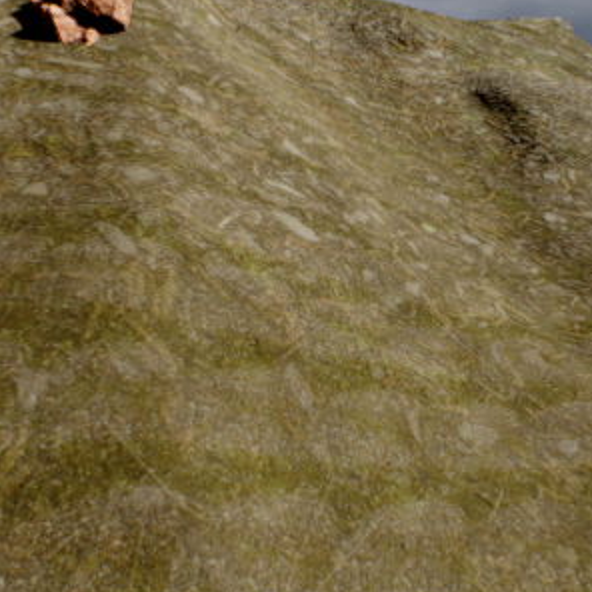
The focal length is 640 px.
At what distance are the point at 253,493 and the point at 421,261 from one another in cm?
1174

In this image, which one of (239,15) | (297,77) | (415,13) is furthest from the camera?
(415,13)

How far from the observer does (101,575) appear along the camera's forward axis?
11.3 metres

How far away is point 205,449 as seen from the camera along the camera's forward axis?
1323cm

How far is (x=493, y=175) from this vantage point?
98.0 ft

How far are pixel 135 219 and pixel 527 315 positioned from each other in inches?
529

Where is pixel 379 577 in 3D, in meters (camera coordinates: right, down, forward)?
(1.63, 5.23, 12.61)

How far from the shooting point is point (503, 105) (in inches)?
1425

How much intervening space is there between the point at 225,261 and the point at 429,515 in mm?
7994

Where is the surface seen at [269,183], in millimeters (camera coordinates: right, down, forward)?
(-823, -3804, 20965)

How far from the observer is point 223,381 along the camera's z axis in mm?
14637

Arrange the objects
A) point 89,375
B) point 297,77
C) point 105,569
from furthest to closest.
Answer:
point 297,77 > point 89,375 > point 105,569

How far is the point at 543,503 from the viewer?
15.0 metres

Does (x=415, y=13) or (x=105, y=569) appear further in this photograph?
(x=415, y=13)

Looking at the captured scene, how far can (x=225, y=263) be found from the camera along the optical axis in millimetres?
17140

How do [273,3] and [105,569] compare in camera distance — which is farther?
[273,3]

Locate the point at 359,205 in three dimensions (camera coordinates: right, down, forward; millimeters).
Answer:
(2368, -3403, 23044)

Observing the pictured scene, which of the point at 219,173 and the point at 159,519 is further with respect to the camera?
the point at 219,173

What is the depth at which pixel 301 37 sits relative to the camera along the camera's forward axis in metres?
38.6

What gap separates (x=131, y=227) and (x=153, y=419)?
5.38m

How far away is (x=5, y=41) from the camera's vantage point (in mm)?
21634

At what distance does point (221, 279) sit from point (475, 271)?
1057cm

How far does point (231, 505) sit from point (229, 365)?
11.0 feet
